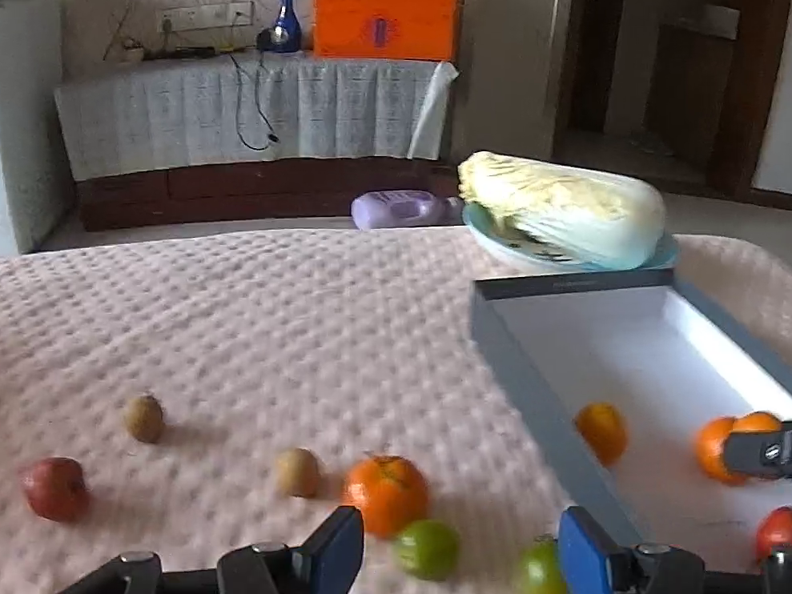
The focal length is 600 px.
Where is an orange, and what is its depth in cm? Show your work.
Position in the image: (385, 487)
Edges: (366, 459), (405, 527)
Span in pixels = √((405 - 366)² + (527 - 459)²) = 78 px
Actual span ≈ 3.6 cm
Depth = focal length × actual span / span in pixels = 600 × 3.6 / 78 = 27.7 cm
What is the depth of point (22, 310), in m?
0.405
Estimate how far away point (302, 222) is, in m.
1.751
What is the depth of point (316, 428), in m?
0.334
